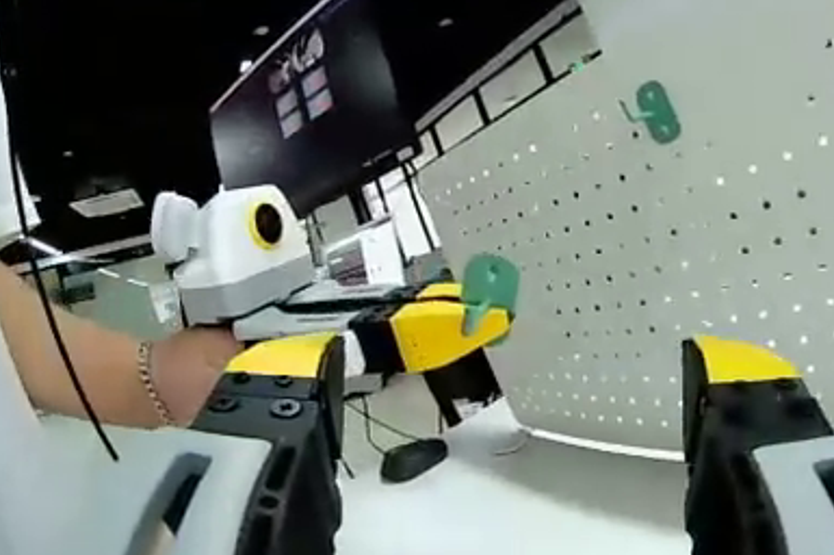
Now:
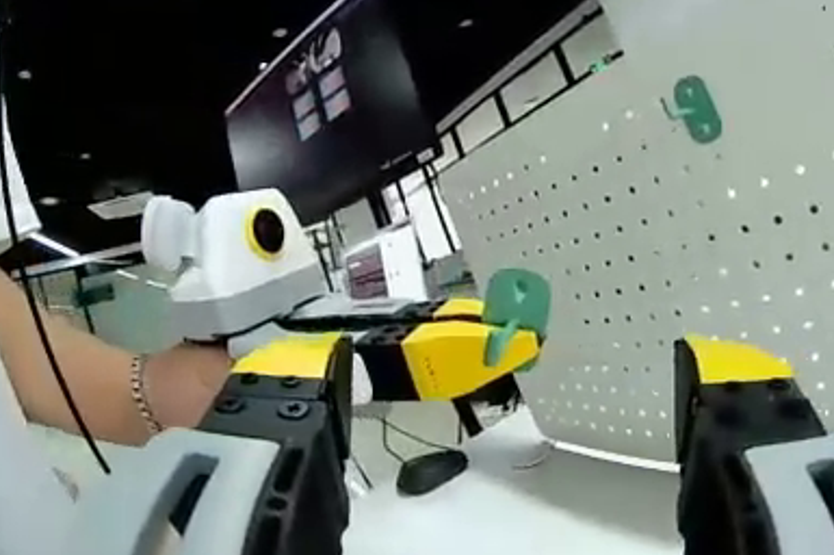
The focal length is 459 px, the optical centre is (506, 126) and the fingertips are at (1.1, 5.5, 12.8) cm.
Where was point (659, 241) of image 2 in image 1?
[624, 235]
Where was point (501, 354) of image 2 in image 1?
[476, 328]
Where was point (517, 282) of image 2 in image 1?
[490, 266]
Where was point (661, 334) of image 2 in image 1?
[628, 323]
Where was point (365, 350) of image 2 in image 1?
[358, 326]
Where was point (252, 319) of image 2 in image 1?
[254, 304]
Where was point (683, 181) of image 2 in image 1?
[645, 178]
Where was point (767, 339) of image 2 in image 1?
[726, 328]
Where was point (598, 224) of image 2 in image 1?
[568, 219]
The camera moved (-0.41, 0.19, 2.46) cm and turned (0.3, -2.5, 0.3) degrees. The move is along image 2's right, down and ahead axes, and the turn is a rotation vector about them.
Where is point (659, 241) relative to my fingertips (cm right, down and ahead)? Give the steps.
Match in image 1: (624, 235)
Lens distortion: too large to triangulate
Estimated depth ≈ 32.0 cm
Right of the camera ≈ 11.4 cm
Down from the camera ≈ 8.5 cm
Offset = (right, down, depth) - fingertips = (11.4, 8.5, 32.0) - (1.1, 5.5, 12.8) = (10.3, 3.0, 19.2) cm
Between the fingers? no
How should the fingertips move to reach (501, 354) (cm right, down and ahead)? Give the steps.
Match in image 1: (476, 328)
Lens distortion: too large to triangulate
Estimated depth ≈ 16.3 cm
Right of the camera ≈ -0.2 cm
Down from the camera ≈ 8.9 cm
Offset = (right, down, depth) - fingertips = (-0.2, 8.9, 16.3) - (1.1, 5.5, 12.8) = (-1.3, 3.4, 3.5) cm
Between the fingers? no
